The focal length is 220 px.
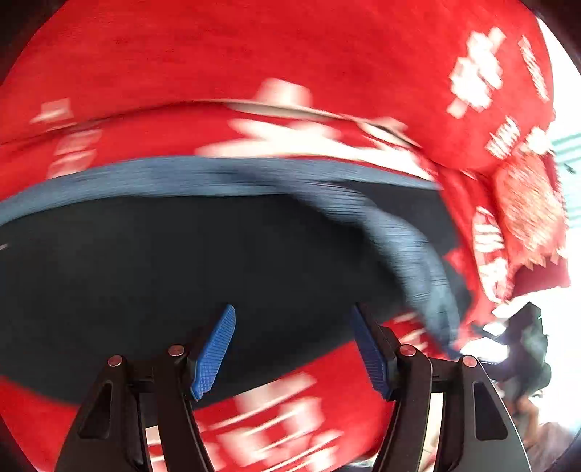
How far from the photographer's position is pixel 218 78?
153mm

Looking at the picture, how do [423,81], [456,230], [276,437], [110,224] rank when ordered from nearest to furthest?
[110,224] → [276,437] → [423,81] → [456,230]

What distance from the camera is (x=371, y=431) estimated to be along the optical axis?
0.20m

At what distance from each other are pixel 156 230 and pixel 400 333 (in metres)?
0.28

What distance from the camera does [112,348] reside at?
0.11 meters

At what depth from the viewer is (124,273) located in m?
0.13

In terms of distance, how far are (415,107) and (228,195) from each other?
0.28m

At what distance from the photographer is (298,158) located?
23.2 centimetres

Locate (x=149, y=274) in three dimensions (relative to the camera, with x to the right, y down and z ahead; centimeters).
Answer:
(-10.5, 2.0, 14.0)

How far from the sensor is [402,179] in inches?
12.12

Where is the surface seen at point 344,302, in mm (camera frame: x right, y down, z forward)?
(48, 51, 198)

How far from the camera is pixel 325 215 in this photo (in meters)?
0.21

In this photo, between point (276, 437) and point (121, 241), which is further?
point (276, 437)

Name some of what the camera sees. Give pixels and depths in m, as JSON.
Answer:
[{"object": "black pants", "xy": [145, 272], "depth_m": 0.138}]

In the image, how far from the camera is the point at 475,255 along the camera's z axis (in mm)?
395

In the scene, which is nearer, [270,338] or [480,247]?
[270,338]

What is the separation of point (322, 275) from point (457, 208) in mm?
429

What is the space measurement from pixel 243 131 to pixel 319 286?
18.1cm
